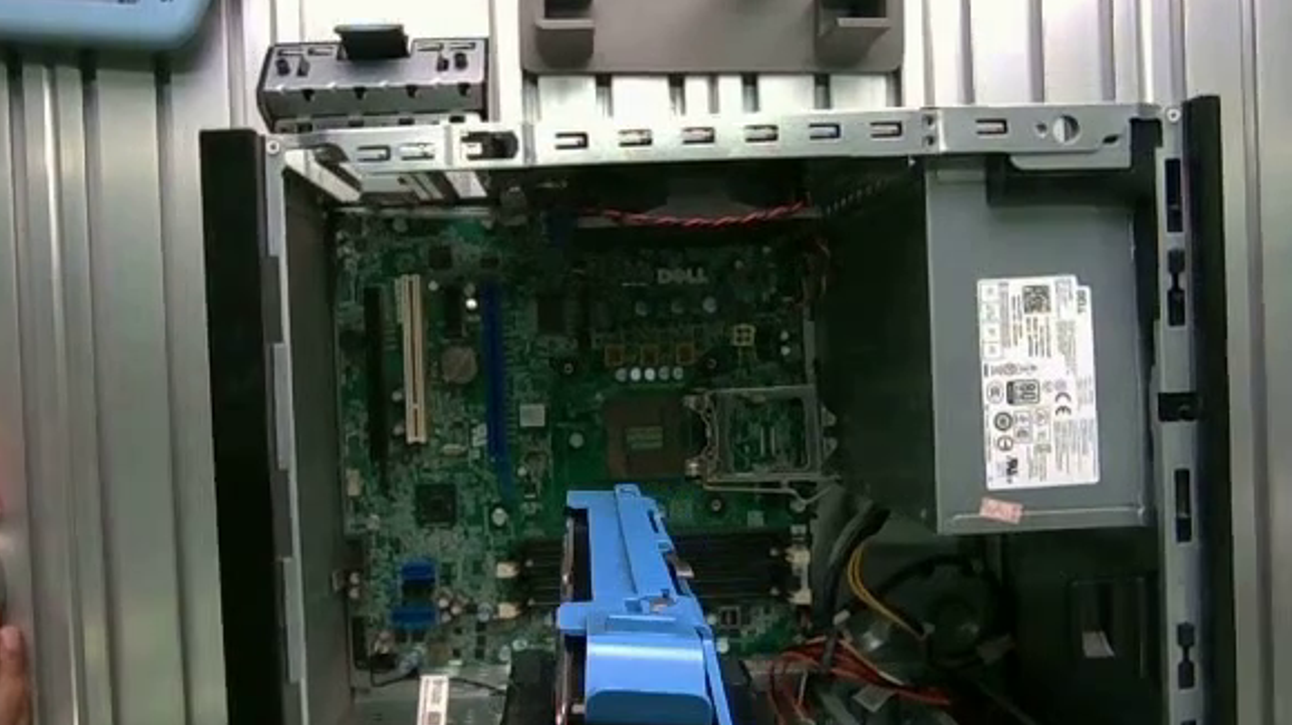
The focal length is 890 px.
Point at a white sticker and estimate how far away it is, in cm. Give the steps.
Position in the image: (1036, 317)
Edges: (1034, 276), (1043, 486)
Apparent size = √((1043 - 1034)² + (486 - 276)²) = 210 px
Actual size ≈ 7.8 cm
Distance = focal length · actual size / apparent size = 890 · 7.8 / 210 = 33.1 cm
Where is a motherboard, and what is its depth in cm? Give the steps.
Position in the image: (536, 360)
Edges: (341, 445), (821, 434)
Apparent size = √((821 - 341)² + (445 - 434)²) = 480 px
Actual size ≈ 24.7 cm
Distance = focal length · actual size / apparent size = 890 · 24.7 / 480 = 45.8 cm
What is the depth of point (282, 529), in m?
0.311
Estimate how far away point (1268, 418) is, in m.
0.489
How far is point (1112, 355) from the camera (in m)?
0.325
